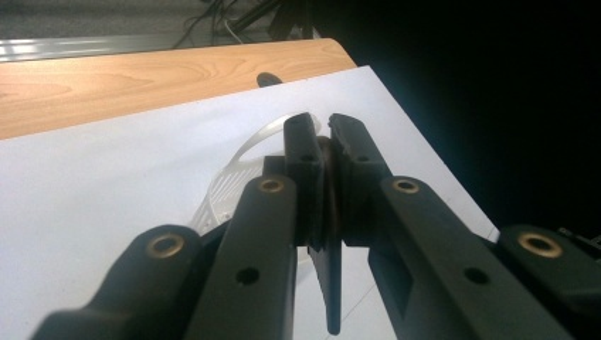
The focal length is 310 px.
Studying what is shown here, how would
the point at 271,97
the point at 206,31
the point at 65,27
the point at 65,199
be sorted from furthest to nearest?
the point at 206,31 → the point at 65,27 → the point at 271,97 → the point at 65,199

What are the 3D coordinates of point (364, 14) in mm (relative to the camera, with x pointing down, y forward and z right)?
(-598, 1178, 248)

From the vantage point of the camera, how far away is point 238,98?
404 millimetres

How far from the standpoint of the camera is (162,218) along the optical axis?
28.4 centimetres

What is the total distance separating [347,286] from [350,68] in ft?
1.459

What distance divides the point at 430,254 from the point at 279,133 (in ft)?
1.180

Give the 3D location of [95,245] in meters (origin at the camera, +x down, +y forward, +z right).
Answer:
(0.061, 0.248, -0.167)

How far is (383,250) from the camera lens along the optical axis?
0.266 feet

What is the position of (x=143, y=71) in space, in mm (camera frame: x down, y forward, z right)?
(-122, 378, -194)

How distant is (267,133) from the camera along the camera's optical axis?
217 millimetres

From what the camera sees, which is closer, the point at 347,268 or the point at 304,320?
the point at 304,320

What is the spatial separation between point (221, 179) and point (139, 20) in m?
1.338

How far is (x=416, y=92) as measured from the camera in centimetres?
110.3

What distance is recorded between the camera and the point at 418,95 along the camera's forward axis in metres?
1.099

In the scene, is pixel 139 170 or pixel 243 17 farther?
pixel 243 17

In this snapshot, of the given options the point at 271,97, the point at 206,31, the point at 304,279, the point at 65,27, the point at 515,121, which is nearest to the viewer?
the point at 304,279

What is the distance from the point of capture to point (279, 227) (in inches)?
2.63

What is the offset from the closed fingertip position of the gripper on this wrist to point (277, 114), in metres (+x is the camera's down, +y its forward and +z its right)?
(-0.073, 0.320, -0.037)

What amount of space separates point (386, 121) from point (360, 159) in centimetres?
49.8

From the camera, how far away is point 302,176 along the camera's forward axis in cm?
8.9

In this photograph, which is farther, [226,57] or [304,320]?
[226,57]

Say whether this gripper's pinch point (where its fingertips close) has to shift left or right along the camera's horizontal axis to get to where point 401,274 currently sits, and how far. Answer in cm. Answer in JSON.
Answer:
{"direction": "right", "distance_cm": 1.9}

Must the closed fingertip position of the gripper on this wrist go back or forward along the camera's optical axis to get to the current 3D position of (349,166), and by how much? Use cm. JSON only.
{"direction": "back", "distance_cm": 2.0}

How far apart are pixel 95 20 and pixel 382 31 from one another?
108.0 centimetres

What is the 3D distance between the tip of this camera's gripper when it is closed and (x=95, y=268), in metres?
0.229

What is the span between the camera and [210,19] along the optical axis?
1.487 meters

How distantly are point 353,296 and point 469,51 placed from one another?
920mm
